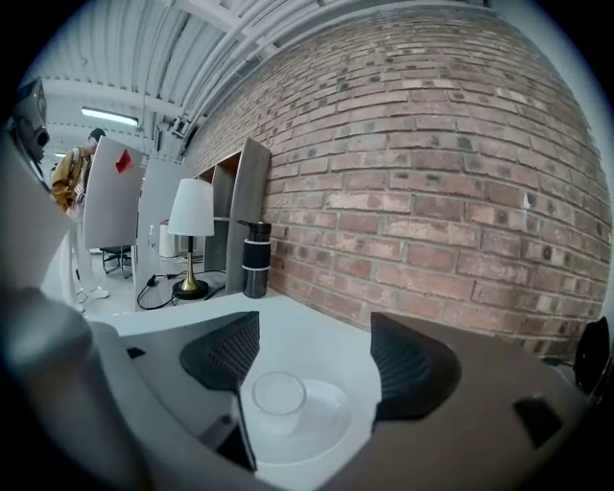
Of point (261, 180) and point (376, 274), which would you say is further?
point (261, 180)

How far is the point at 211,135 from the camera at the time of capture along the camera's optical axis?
121.1 centimetres

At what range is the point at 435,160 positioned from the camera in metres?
0.257

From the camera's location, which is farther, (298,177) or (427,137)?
(298,177)

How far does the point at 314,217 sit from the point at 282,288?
0.286 meters

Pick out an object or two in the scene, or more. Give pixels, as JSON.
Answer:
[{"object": "small clear cup", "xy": [278, 394]}]

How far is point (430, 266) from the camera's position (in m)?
0.274

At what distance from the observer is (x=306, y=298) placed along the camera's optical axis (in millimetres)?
464

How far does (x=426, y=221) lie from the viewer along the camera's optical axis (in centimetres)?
27.9

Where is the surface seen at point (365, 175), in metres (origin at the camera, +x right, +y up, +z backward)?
(0.151, 0.188, -0.360)

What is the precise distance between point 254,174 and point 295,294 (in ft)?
1.615

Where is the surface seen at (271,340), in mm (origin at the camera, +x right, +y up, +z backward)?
(-84, -217, -284)

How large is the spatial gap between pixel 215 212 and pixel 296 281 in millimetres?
540

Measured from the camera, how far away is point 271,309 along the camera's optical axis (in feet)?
1.352

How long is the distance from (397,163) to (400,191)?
0.077m

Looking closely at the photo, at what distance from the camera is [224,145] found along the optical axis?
0.933 meters

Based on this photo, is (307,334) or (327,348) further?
(307,334)

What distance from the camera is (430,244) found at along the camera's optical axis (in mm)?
275
